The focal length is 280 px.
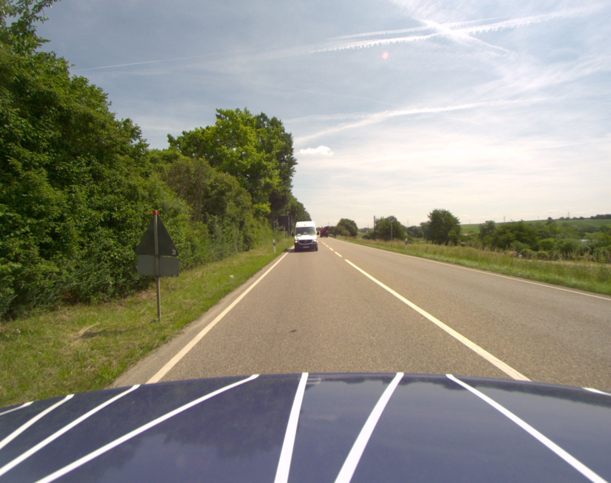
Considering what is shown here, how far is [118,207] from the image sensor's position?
7984mm

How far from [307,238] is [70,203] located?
723 inches

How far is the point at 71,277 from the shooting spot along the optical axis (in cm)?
656

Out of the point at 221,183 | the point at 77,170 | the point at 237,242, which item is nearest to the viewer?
the point at 77,170

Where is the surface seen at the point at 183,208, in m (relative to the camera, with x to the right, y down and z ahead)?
(-4.75, -1.29, 10.83)

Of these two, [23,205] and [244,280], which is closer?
[23,205]

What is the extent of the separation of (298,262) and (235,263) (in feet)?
11.3

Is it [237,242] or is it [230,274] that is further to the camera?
[237,242]

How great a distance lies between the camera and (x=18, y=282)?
17.3 feet

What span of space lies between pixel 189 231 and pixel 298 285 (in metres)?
6.04

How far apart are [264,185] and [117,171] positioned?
24.7 m

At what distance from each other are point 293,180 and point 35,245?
47.7 m

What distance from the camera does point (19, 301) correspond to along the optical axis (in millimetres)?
5340

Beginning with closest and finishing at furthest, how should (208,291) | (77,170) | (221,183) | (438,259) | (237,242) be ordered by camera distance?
(77,170) → (208,291) → (438,259) → (221,183) → (237,242)

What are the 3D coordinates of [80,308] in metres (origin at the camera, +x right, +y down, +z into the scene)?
(-5.53, 1.63, 6.94)

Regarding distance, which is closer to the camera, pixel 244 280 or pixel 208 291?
pixel 208 291

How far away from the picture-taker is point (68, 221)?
638 centimetres

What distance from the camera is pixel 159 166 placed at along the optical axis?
50.6 ft

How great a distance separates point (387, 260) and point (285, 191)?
31.6 metres

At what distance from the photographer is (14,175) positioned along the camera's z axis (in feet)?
16.1

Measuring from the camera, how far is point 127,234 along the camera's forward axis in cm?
821

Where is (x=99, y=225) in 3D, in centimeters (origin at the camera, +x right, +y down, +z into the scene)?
(-556, -43, 756)

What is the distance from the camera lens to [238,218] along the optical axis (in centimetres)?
2039
